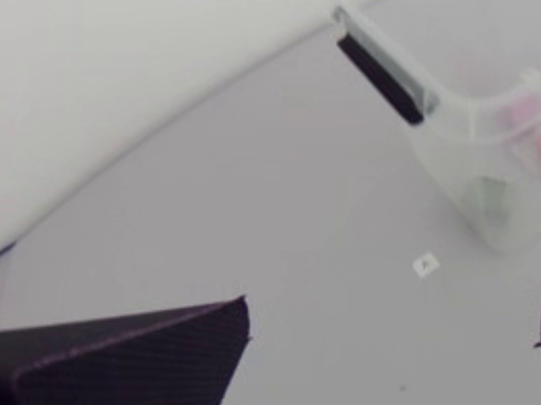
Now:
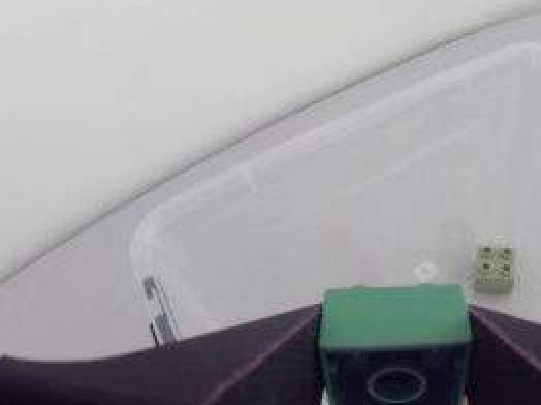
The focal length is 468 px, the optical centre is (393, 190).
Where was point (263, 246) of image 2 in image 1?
[410, 15]
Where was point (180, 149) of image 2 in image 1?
[318, 15]
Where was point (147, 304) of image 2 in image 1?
[338, 24]
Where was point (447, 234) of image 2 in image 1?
out of view
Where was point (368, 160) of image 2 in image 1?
out of view
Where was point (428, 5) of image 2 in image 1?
out of view
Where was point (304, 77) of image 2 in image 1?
out of view
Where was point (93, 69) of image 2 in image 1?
out of view
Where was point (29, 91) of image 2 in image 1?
out of view
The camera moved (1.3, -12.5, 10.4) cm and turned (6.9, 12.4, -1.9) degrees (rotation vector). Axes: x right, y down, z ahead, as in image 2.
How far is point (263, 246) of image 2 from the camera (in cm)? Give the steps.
Same point in image 1: (410, 15)
Lens distortion: too large to triangulate
Depth by eye ≈ 25.1 cm
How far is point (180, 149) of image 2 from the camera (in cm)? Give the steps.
Same point in image 1: (318, 15)
Lens distortion: too large to triangulate
Depth by eye ≈ 48.3 cm
